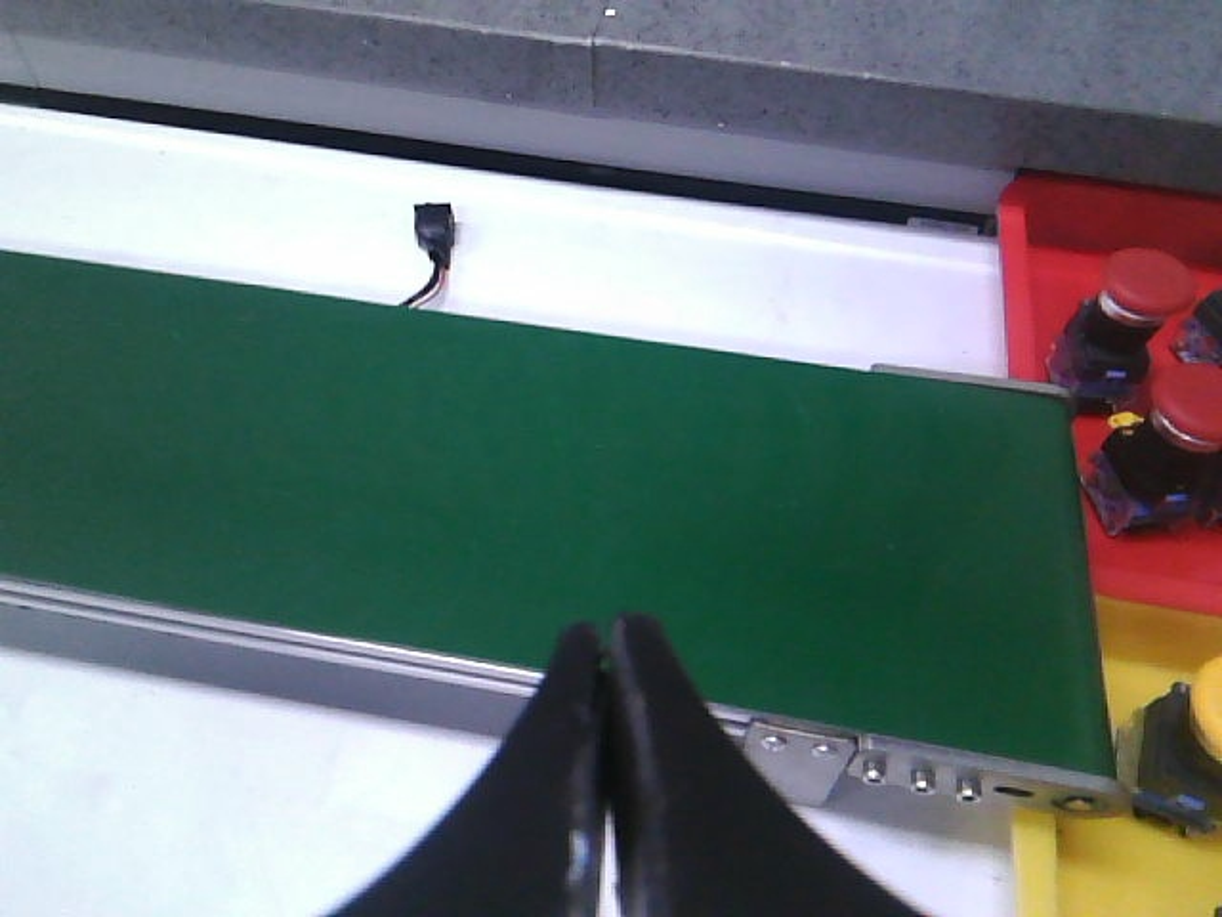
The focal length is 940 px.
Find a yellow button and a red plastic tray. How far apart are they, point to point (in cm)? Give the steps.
Yellow button: at (1207, 686), depth ≈ 28.9 cm
Red plastic tray: at (1062, 224), depth ≈ 49.5 cm
Offset across the image ≈ 19.5 cm
Depth offset = 49.5 − 28.9 = 20.6 cm
Distance = √(offset across the image² + depth offset²) = √(19.5² + 20.6²) = 28.4 cm
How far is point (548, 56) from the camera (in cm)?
47.6
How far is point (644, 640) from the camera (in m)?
0.106
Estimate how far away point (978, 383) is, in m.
0.370
